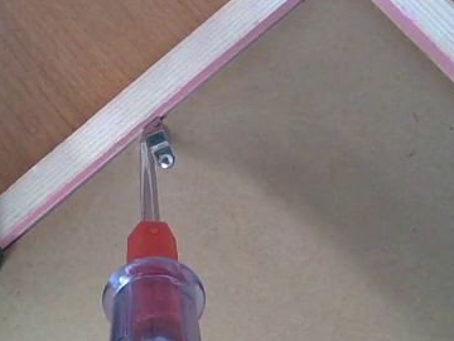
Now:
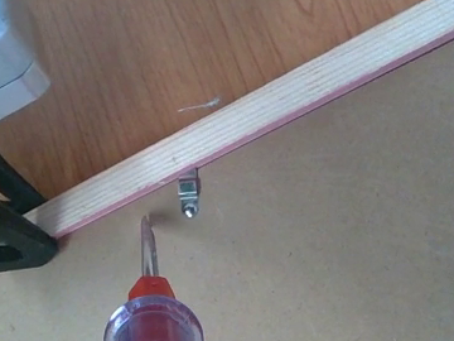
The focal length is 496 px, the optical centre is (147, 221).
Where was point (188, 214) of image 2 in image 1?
moved
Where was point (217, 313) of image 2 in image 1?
out of view
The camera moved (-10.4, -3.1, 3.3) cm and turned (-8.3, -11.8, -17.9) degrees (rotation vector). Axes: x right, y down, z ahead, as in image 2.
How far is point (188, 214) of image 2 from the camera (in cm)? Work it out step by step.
In image 1: it moved, so can't triangulate
Depth by eye ≈ 21.2 cm
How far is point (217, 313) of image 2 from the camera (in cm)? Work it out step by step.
In image 1: out of view, so can't triangulate
Depth by eye ≈ 21.2 cm
